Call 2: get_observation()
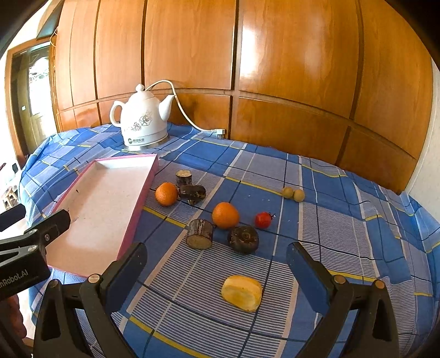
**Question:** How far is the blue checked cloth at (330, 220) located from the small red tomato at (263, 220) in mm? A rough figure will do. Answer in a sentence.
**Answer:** I get 154 millimeters.

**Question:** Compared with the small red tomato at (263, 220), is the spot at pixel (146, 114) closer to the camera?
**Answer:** no

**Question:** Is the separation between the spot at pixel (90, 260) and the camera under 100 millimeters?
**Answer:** no

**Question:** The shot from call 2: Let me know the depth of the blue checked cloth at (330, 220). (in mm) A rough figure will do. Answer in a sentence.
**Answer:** The depth is 275 millimeters.

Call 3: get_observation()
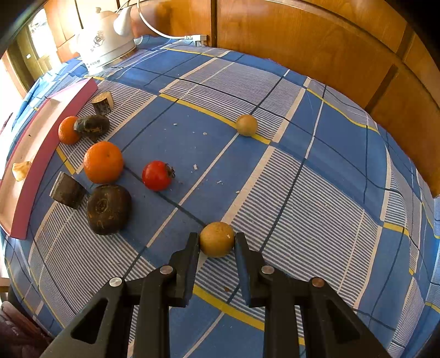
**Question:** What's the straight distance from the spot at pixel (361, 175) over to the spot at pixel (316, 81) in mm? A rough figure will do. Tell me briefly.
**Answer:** roughly 200 millimeters

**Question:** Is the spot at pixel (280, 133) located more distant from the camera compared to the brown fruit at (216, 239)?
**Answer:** yes

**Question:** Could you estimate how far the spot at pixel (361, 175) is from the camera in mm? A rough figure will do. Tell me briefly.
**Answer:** Around 156 millimeters.

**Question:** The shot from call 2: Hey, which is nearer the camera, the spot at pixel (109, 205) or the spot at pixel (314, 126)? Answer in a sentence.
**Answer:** That would be the spot at pixel (109, 205).

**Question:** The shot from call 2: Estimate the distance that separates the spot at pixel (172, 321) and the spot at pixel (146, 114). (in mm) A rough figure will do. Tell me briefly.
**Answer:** Roughly 474 millimeters in a straight line.

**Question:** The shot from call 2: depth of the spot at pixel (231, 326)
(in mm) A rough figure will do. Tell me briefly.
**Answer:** Depth: 141 millimeters.

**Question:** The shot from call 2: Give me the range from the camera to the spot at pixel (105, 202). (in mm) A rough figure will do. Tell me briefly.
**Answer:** 274 millimeters, roughly.

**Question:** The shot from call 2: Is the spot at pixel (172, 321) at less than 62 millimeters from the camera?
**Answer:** no

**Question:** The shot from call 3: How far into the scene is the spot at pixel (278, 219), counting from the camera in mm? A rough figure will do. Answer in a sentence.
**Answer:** The depth is 138 millimeters.

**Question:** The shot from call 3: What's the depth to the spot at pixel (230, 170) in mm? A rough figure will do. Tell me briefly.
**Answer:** 156 millimeters from the camera.

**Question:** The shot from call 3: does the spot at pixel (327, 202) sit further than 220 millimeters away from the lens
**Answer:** no

